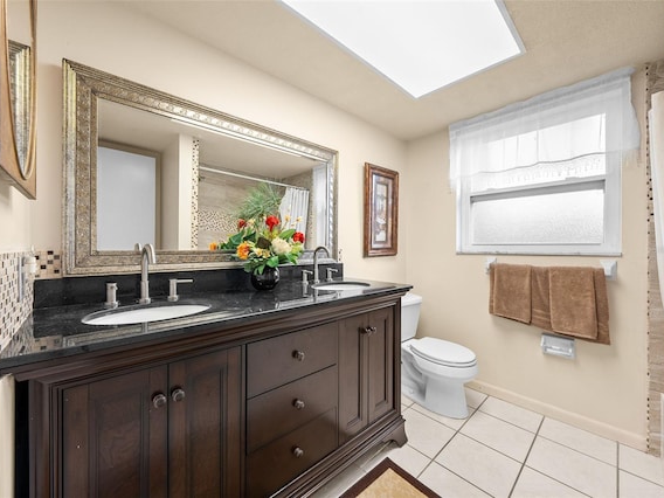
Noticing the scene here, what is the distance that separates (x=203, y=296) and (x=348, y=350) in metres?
0.78

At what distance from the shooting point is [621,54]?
170cm

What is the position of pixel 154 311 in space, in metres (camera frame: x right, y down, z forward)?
(-0.80, 0.28, 1.26)

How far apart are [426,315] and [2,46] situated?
113 inches

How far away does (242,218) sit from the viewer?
171 cm

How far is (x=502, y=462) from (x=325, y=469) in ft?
3.34

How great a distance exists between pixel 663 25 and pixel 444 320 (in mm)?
2157

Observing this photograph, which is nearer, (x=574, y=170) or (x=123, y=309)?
(x=123, y=309)

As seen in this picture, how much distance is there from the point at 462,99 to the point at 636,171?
1121 mm

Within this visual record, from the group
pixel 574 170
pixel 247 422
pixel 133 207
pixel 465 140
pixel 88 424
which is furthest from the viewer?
pixel 465 140

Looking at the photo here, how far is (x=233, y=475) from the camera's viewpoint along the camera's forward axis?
1039mm

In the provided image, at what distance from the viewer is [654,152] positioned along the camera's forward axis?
4.89ft

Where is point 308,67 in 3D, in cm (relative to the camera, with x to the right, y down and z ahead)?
(-15, -110, 176)

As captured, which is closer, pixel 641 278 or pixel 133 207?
pixel 133 207

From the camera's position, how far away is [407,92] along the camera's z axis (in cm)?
204

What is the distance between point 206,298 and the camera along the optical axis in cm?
138

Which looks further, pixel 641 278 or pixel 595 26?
pixel 641 278

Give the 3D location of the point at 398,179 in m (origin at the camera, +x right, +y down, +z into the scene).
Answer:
(0.61, -0.65, 2.76)

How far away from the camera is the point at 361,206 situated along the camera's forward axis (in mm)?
2444

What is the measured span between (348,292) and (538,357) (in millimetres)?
1627

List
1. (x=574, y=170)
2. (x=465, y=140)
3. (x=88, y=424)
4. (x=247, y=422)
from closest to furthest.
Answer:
1. (x=88, y=424)
2. (x=247, y=422)
3. (x=574, y=170)
4. (x=465, y=140)

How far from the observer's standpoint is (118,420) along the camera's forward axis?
2.67 feet

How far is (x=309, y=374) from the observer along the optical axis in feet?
4.21
